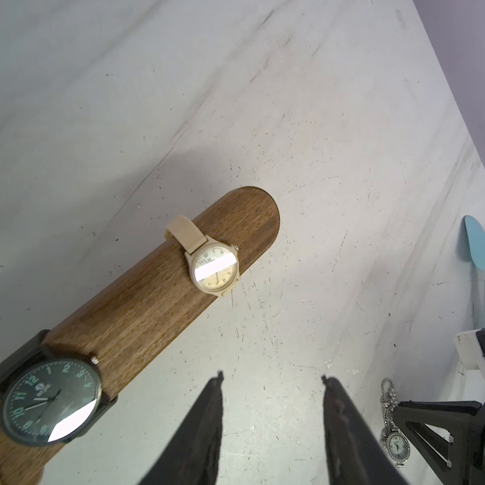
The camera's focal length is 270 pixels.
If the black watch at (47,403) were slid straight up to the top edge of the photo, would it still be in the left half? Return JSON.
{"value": "yes"}
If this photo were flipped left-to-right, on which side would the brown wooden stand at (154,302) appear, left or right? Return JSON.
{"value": "right"}
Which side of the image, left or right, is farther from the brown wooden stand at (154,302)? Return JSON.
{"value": "right"}
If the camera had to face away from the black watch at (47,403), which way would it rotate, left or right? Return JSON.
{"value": "right"}
